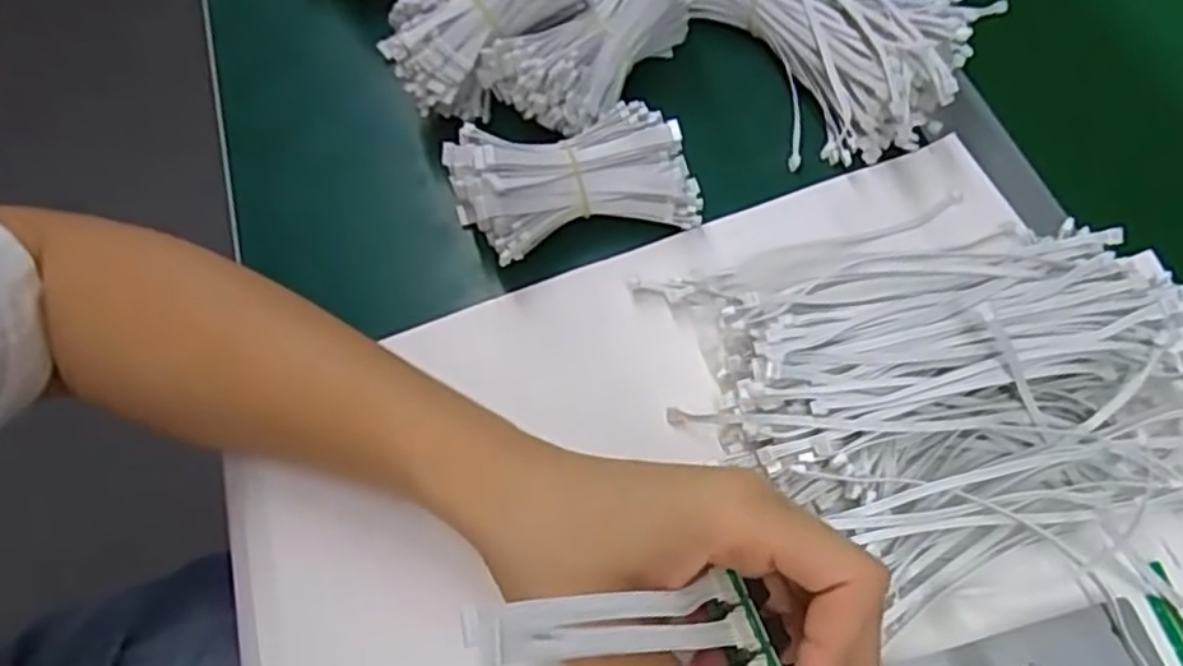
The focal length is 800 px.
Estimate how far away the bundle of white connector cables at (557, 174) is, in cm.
37.7
